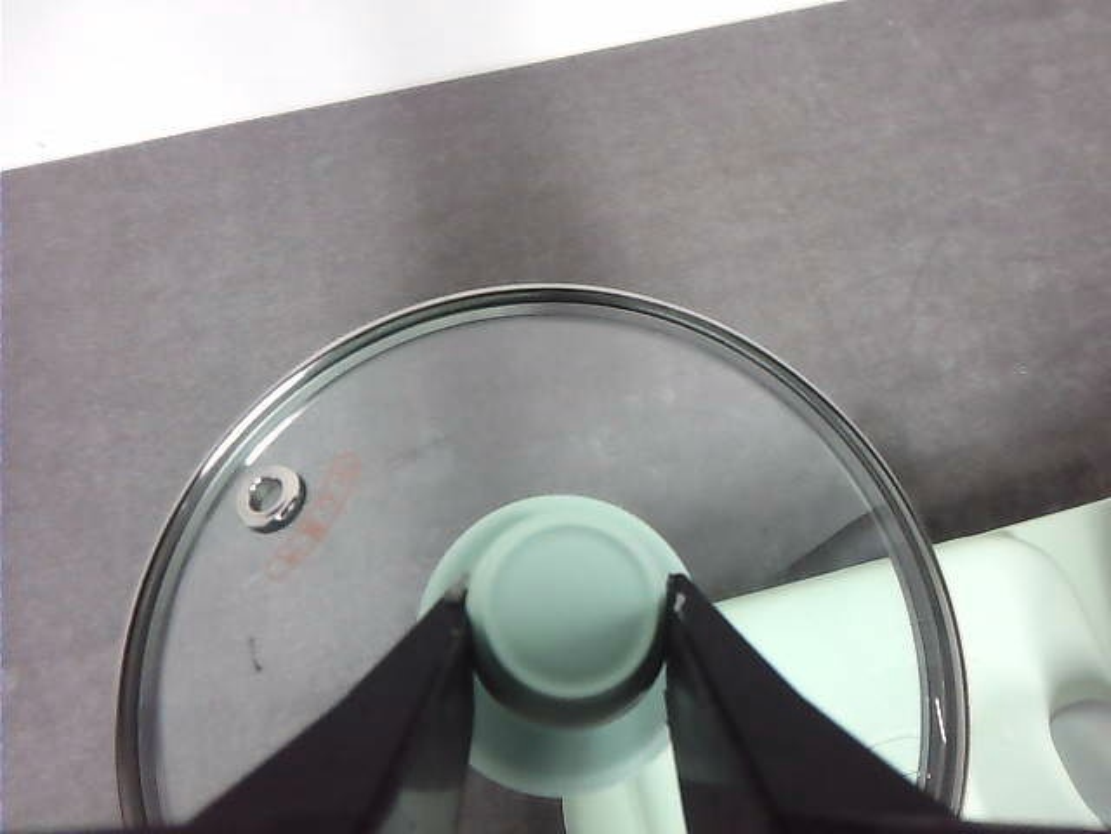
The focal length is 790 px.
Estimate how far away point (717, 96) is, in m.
0.444
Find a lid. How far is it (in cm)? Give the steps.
Pixel: (280, 629)
Endpoints: (154, 557), (926, 540)
Span in pixels = √((926 - 154)² + (557 - 540)²) = 772 px
True span ≈ 15.0 cm
Depth = focal length · true span / span in pixels = 790 · 15.0 / 772 = 15.3 cm
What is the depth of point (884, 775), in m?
0.072
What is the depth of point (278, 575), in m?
0.155
